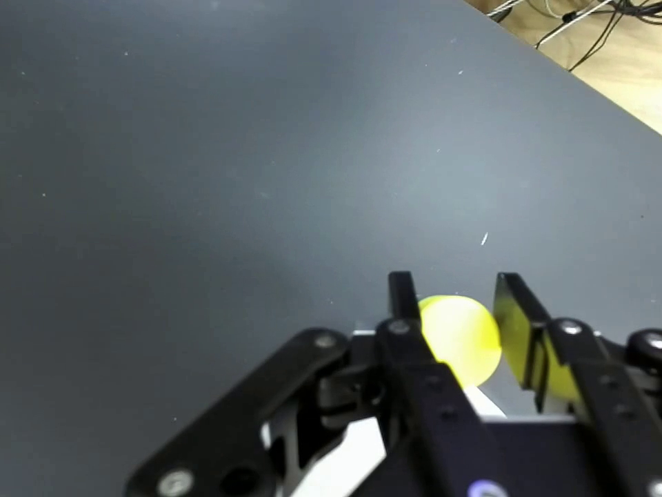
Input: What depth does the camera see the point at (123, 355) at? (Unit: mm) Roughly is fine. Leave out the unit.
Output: 353
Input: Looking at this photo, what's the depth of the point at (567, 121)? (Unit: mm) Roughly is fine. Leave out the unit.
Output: 393
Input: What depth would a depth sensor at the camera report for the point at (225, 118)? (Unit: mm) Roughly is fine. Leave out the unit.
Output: 376
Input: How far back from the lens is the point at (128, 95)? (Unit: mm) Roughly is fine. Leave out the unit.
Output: 373
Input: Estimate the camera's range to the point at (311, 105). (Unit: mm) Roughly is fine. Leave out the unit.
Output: 381
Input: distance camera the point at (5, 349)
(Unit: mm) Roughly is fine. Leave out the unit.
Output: 349
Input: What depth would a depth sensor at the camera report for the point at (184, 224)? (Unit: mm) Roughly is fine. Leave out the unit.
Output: 365
